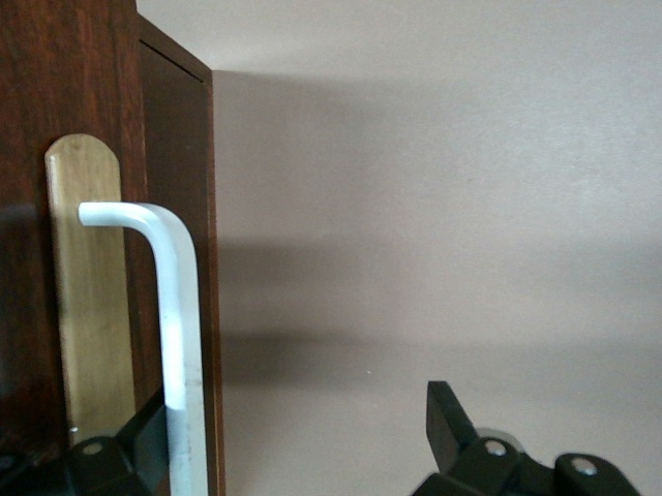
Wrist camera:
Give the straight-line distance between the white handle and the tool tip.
9.0 cm.
